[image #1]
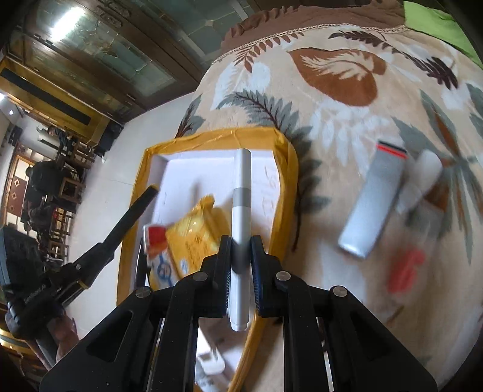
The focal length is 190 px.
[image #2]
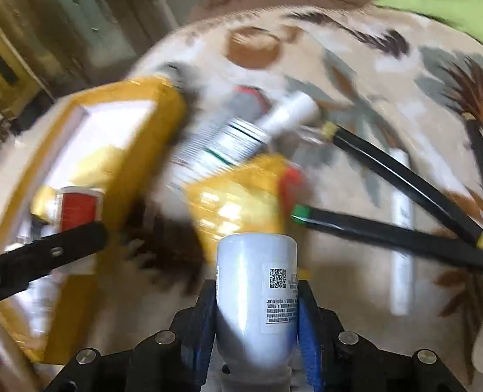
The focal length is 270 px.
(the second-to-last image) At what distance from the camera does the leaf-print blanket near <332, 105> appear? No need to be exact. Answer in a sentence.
Seen from the camera, the leaf-print blanket near <332, 105> lies at a depth of 17 centimeters.
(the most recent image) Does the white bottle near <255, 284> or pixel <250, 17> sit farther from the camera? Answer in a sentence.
Of the pair the white bottle near <255, 284> and pixel <250, 17>, the one farther out is pixel <250, 17>.
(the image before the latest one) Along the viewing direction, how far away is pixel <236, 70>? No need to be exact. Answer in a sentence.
From the lens, pixel <236, 70> is about 27 centimeters away.
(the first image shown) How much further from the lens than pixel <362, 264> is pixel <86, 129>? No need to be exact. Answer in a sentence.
Compared with pixel <362, 264>, pixel <86, 129> is farther from the lens by 160 centimeters.
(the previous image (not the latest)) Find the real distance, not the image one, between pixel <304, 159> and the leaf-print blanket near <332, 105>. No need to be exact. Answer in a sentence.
The direct distance between pixel <304, 159> and the leaf-print blanket near <332, 105> works out to 7 centimeters.
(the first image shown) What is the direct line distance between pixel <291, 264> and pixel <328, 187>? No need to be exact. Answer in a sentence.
The distance of pixel <291, 264> from pixel <328, 187> is about 8 centimeters.
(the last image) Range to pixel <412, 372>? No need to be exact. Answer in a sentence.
Pixel <412, 372> appears at a camera distance of 5 centimeters.
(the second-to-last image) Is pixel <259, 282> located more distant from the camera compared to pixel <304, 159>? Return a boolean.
False
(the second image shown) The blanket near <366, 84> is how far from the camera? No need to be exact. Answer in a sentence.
Measured from the camera, the blanket near <366, 84> is 21 centimeters away.
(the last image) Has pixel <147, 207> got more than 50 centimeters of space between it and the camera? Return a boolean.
False
